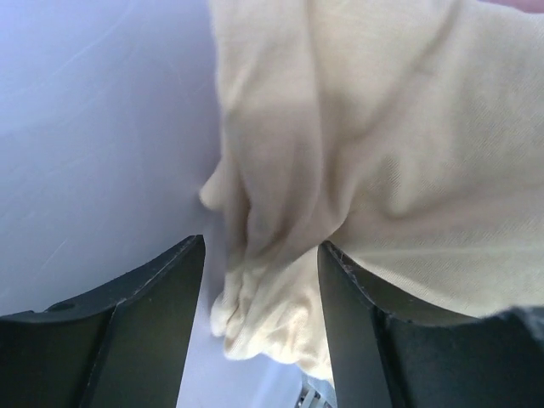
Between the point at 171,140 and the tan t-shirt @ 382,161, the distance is 83 mm.
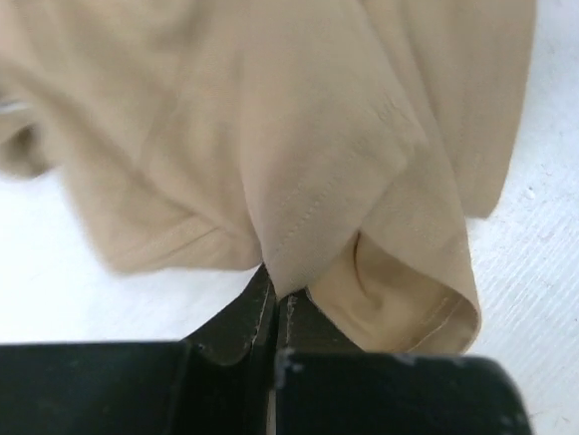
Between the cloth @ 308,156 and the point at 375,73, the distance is 39 mm.
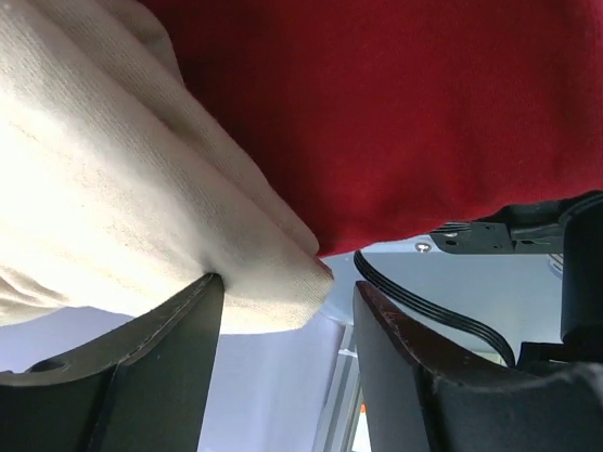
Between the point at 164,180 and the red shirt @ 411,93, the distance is 68 mm.
